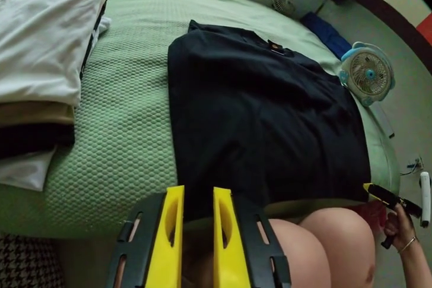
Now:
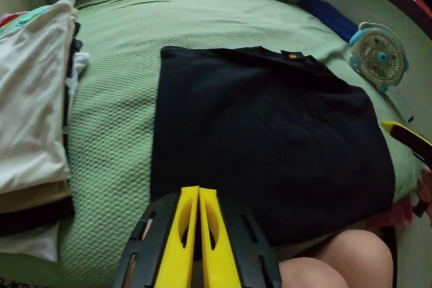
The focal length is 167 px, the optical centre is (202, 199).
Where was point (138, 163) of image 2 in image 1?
[146, 106]
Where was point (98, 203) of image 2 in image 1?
[100, 135]
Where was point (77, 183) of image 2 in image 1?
[82, 117]
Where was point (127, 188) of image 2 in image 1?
[133, 125]
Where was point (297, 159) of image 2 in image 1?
[284, 130]
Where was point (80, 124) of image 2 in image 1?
[95, 71]
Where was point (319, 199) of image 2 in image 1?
[302, 166]
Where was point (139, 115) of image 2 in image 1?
[151, 72]
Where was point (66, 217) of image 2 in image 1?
[64, 146]
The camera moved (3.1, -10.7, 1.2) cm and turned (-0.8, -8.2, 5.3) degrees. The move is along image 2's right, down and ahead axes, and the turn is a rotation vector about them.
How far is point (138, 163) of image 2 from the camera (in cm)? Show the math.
Match in image 1: (146, 106)
Lens distortion: too large to triangulate
Estimated depth ≈ 27.5 cm
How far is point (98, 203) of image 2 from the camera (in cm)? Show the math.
Match in image 1: (100, 135)
Lens distortion: too large to triangulate
Estimated depth ≈ 25.8 cm
